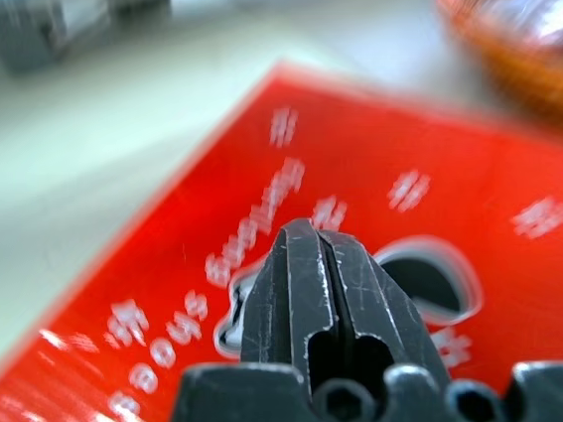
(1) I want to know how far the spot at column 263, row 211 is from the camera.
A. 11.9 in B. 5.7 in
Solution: B
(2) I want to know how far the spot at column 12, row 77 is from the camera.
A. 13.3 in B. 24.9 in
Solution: A
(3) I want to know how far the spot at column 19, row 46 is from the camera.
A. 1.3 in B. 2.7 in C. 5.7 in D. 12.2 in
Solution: D
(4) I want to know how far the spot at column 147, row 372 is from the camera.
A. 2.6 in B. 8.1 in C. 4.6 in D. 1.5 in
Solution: C
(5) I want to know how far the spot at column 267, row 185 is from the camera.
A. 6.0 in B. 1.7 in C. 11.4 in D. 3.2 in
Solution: A
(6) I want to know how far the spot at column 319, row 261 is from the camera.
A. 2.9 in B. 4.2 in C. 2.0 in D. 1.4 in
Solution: A
